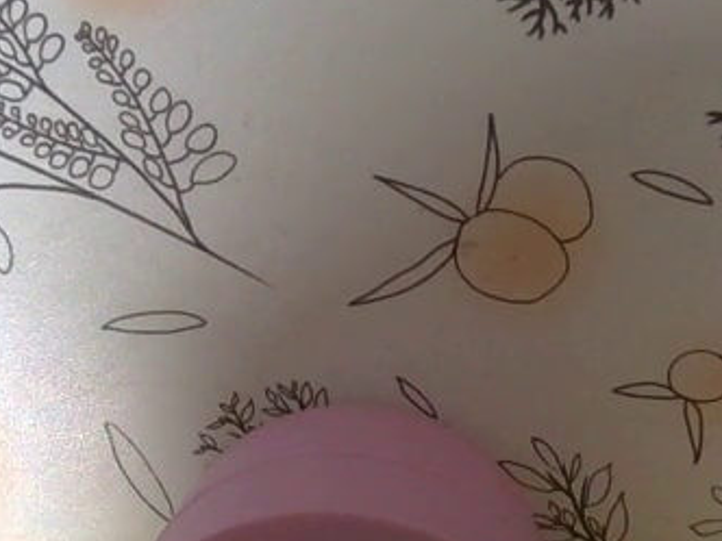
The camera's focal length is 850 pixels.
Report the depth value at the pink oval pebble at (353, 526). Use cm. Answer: 6.6 cm
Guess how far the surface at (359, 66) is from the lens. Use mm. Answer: 78 mm
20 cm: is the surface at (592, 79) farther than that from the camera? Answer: nope
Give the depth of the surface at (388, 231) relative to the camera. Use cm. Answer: 8.3 cm
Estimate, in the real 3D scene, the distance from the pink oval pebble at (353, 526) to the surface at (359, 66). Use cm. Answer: 4.1 cm
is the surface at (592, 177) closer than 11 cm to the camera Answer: yep
